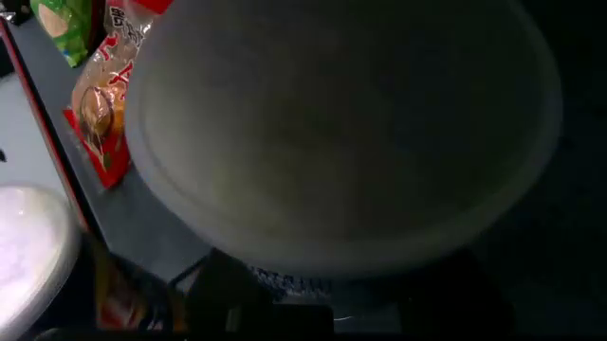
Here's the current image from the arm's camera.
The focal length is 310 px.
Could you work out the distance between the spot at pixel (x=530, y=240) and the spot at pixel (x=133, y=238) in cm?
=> 36.5 cm
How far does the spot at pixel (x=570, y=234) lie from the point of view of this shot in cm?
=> 21.0 cm
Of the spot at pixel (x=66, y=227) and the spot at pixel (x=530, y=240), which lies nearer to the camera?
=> The spot at pixel (x=66, y=227)
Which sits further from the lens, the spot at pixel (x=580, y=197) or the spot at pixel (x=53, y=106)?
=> The spot at pixel (x=53, y=106)
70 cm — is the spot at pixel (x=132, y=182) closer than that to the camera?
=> Yes
